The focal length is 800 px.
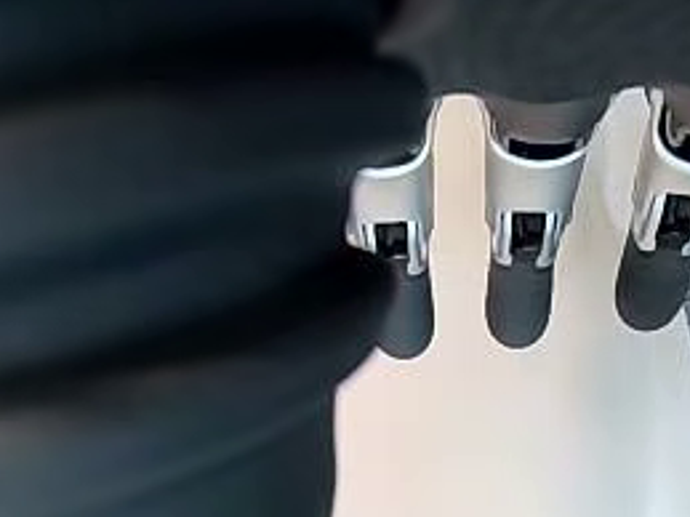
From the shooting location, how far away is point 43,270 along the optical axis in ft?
0.17

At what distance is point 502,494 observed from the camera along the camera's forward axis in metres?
0.31

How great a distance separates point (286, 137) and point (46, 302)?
0.059 feet

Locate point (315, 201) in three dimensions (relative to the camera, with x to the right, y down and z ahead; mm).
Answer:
(-2, -4, 59)

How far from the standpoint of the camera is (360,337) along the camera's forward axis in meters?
0.06

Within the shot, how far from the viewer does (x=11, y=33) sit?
4.6cm

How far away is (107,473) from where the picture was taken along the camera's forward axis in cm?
5.4

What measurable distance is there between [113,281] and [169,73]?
0.042 ft

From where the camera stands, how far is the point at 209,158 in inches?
2.05

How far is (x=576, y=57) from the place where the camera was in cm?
7.7

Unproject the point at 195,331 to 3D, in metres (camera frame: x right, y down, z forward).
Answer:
(-0.010, 0.005, 0.056)

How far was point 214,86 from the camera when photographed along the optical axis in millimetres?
51

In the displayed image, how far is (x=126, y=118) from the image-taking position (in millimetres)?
49

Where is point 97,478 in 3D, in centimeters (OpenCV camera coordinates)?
(-1.6, 1.5, 5.4)
